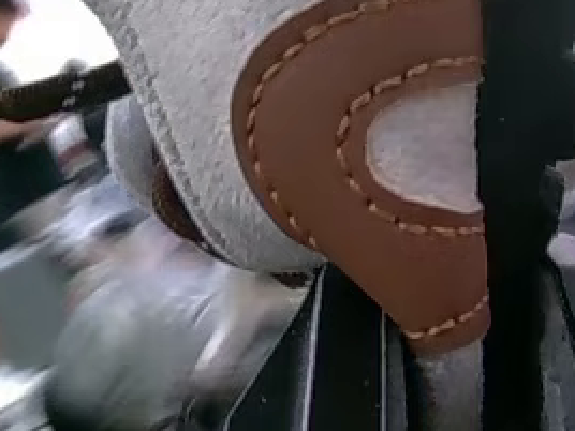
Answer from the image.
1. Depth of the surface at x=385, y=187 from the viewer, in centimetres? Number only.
6.7
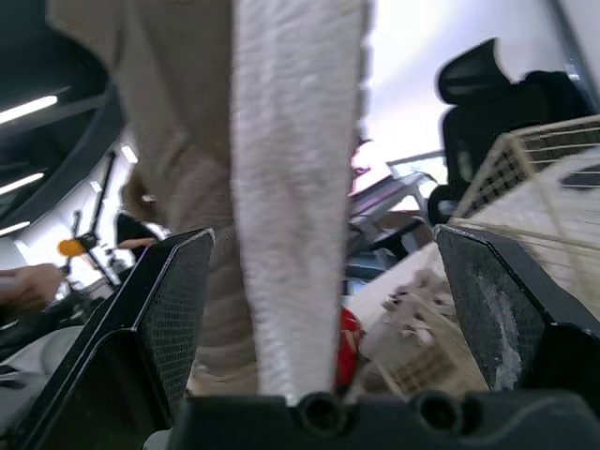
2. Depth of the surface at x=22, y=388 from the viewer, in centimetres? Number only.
25.5
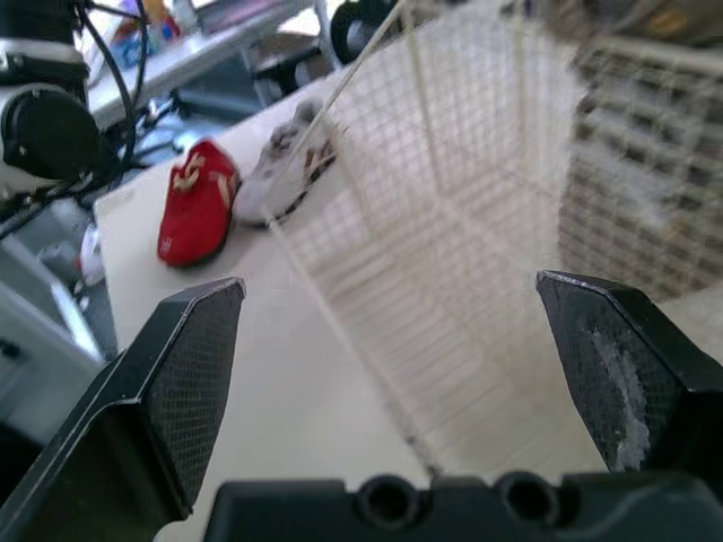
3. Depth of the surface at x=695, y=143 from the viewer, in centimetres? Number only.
15.7
